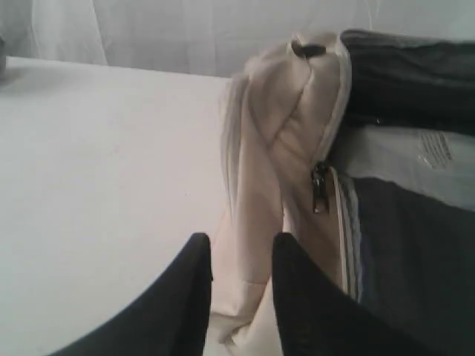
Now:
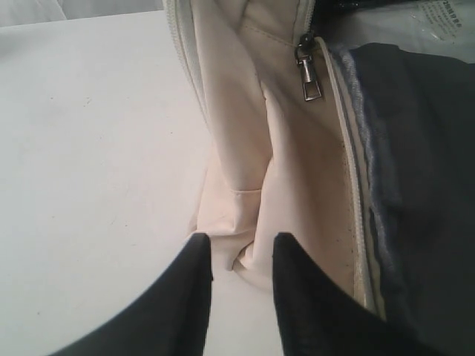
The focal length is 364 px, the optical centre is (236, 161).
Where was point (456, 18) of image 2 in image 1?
[448, 152]
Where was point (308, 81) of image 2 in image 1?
[318, 197]
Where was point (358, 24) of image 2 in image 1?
[365, 141]
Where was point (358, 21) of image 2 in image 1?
[366, 139]
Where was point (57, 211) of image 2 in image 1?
[75, 253]
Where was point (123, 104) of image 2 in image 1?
[148, 160]
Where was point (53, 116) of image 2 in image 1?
[84, 158]
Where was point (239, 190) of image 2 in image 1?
[247, 282]
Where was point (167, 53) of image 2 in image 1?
[193, 116]
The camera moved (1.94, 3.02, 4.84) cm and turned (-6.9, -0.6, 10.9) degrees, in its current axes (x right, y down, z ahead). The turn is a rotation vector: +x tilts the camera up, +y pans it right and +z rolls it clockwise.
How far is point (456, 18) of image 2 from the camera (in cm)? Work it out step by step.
In image 1: (448, 152)
Lens distortion: small
Without the rotation = (448, 152) rotated by (6.9, 0.6, -10.9) degrees = (447, 66)
Shift in y = 66 - 18 = 48 px
Pixels from centre = 66 - 161 = -95 px
Depth = (focal length * move down - pixels from centre * move ahead) / shift = (364 * 3.02 - (-95) * 4.84) / 48 = (1099.28 - (-459.8)) / 48 = 1559.08 / 48 = 32.5 cm
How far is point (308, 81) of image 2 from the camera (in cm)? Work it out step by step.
In image 1: (318, 197)
Lens distortion: small
Without the rotation = (318, 197) rotated by (6.9, 0.6, -10.9) degrees = (323, 137)
Shift in y = 137 - 81 = 56 px
Pixels from centre = 137 - 161 = -24 px
Depth = (focal length * move down - pixels from centre * move ahead) / shift = (364 * 3.02 - (-24) * 4.84) / 56 = (1099.28 - (-116.16)) / 56 = 1215.44 / 56 = 21.7 cm
